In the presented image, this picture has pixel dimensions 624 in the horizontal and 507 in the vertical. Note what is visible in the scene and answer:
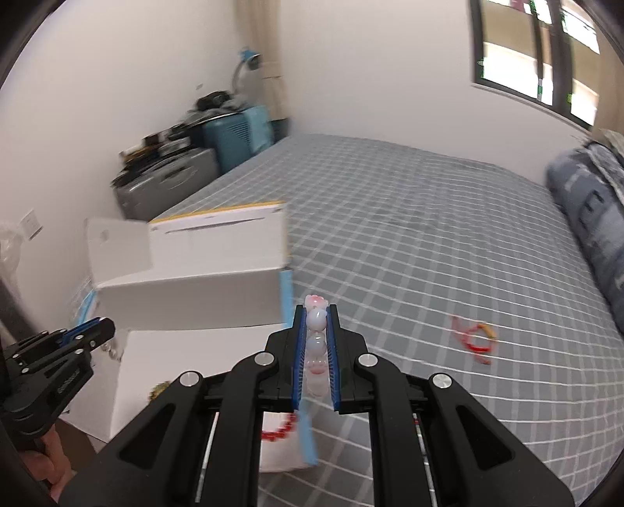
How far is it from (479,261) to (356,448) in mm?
492

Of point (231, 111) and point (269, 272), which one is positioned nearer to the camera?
point (269, 272)

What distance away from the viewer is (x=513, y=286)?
0.414m

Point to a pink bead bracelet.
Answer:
(315, 351)

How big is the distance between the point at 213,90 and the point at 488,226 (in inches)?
55.58

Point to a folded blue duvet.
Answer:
[593,218]

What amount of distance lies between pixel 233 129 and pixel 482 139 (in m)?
1.168

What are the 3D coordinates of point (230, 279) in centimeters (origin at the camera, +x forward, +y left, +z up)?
(29.8, 11.6, -3.3)

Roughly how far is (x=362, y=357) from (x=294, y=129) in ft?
4.657

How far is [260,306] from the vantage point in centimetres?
33.7

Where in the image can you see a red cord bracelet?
[474,335]

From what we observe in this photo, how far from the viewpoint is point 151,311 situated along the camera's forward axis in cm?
31.4

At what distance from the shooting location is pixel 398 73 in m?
0.837

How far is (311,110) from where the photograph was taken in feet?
3.746

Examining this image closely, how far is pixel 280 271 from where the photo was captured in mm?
298

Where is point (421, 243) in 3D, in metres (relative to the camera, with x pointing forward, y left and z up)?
(0.553, -0.250, 0.026)

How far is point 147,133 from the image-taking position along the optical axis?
2.559ft

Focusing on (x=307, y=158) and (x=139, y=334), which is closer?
(x=139, y=334)

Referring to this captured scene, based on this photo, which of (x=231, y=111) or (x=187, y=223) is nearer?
(x=187, y=223)

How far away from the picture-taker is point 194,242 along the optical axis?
1.636ft
